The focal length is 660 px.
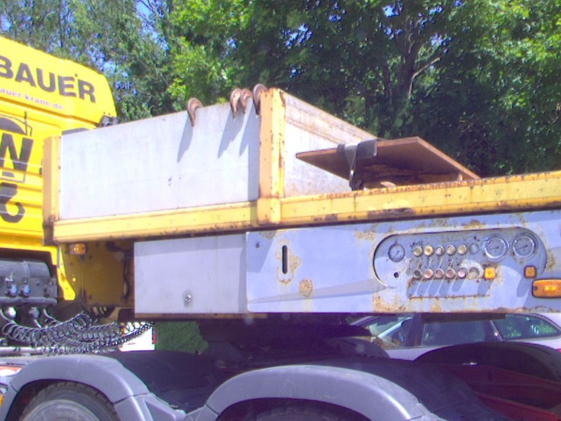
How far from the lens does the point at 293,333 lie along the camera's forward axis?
3.04 m

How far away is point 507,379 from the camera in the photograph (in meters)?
3.45

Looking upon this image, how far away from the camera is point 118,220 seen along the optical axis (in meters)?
2.90

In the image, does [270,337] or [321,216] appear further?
[270,337]

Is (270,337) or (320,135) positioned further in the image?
(270,337)

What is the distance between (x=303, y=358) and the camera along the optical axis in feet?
12.3

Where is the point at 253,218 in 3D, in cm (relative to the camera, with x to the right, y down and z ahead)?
(-10, 3, 249)

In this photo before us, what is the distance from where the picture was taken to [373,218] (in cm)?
237

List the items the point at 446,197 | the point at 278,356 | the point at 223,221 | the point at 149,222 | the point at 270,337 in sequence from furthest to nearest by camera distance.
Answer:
the point at 278,356 → the point at 270,337 → the point at 149,222 → the point at 223,221 → the point at 446,197

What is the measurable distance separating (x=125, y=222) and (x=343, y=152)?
0.98m

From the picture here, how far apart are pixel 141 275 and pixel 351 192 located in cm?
141

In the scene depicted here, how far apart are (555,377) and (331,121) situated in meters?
2.01

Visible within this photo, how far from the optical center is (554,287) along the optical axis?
1.89 meters

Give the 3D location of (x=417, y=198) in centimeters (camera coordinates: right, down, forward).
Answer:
(45, -4, 211)

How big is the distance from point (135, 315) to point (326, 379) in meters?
1.18

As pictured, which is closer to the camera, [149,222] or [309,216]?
[309,216]

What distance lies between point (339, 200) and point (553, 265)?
742 mm

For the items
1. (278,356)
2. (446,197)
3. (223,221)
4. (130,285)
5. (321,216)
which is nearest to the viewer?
(446,197)

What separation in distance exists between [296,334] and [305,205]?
926mm

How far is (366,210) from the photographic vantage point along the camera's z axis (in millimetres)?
2222

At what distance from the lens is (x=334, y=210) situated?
7.44 ft

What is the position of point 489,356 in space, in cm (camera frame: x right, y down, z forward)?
(123, 82, 372)

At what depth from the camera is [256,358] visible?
11.2 ft
